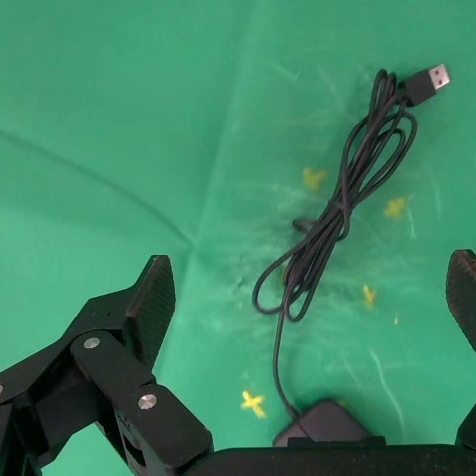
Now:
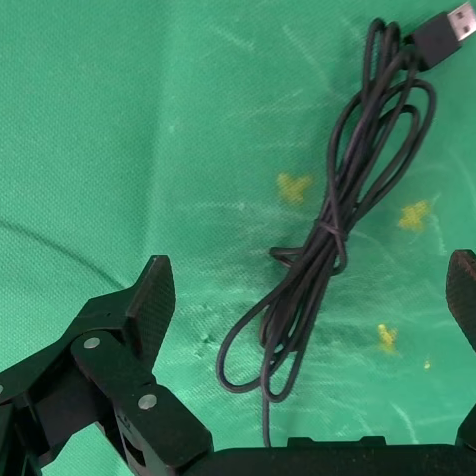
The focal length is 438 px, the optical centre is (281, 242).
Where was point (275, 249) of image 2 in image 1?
[296, 220]
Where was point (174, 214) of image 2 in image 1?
[228, 188]
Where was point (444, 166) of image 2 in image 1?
[419, 174]
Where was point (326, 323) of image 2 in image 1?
[327, 280]
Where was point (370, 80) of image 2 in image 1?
[375, 109]
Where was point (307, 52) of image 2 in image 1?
[332, 85]
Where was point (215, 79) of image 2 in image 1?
[268, 97]
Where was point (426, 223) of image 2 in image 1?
[403, 214]
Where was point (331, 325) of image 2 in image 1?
[330, 282]
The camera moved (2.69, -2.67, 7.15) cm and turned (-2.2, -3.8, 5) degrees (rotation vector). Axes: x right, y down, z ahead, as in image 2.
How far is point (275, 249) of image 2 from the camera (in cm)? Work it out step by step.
Same point in image 1: (296, 220)
Lens distortion: small
Corrected for the turn = (296, 220) rotated by (2.2, 3.8, -5) degrees = (323, 200)
Shift in y = 200 − 249 = -49 px
Pixels from centre = 200 − 242 = -42 px
Depth = (focal length × move down − pixels from centre × move ahead) ÷ shift = (438 × (-2.67) − (-42) × 7.15) ÷ (-49) = (-1169.46 − (-300.3)) ÷ (-49) = -869.16 ÷ (-49) = 17.7 cm
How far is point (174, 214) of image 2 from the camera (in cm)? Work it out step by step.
Same point in image 1: (228, 188)
Lens distortion: small
Corrected for the turn = (228, 188) rotated by (2.2, 3.8, -5) degrees = (252, 175)
Shift in x = 252 − 174 = 78 px
Pixels from centre = 252 − 281 = -29 px
Depth = (focal length × move right − pixels from centre × move ahead) ÷ shift = (438 × 2.69 − (-29) × 7.15) ÷ 78 = (1178.22 − (-207.35)) ÷ 78 = 1385.57 ÷ 78 = 17.8 cm
